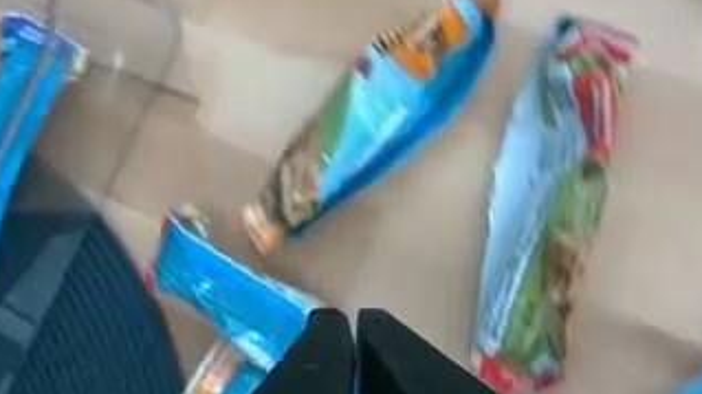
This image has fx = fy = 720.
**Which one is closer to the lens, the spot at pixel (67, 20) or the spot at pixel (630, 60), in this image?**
The spot at pixel (630, 60)

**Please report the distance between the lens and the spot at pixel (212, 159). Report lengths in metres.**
0.308 m

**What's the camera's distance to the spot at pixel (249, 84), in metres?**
0.310 m

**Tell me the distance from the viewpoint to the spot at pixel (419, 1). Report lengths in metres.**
0.298 m

